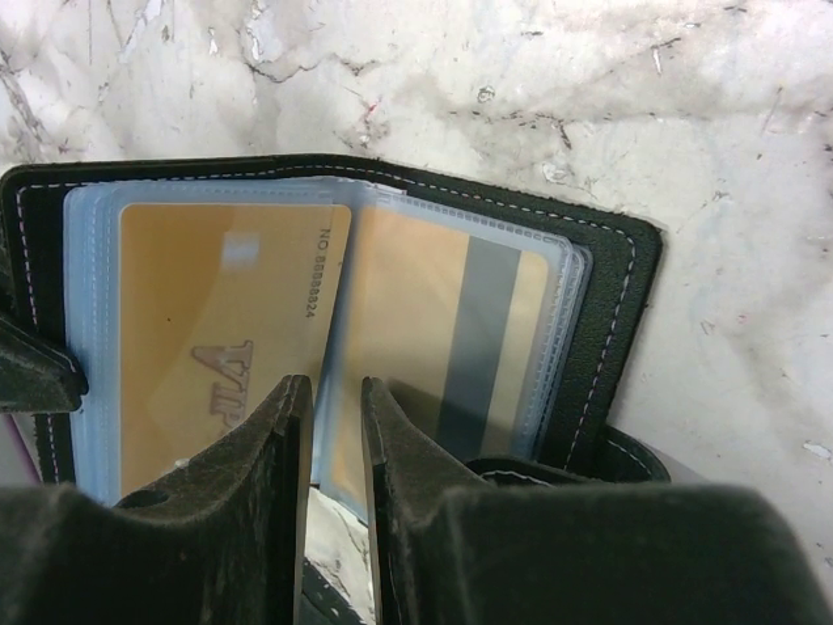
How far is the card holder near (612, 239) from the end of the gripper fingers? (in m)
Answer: Roughly 0.076 meters
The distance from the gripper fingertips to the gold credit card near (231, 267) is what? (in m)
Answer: Roughly 0.042 meters
